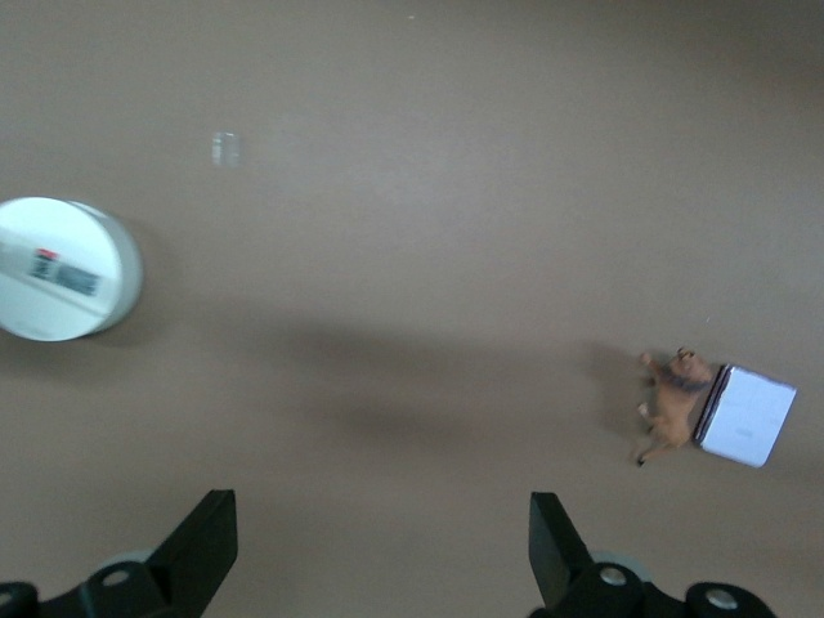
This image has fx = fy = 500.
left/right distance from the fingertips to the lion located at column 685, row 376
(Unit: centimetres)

Right by 23.6 centimetres.

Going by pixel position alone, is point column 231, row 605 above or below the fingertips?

Below.

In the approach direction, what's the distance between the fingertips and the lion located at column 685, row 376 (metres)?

0.252 metres.

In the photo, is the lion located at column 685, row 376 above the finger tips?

Yes.

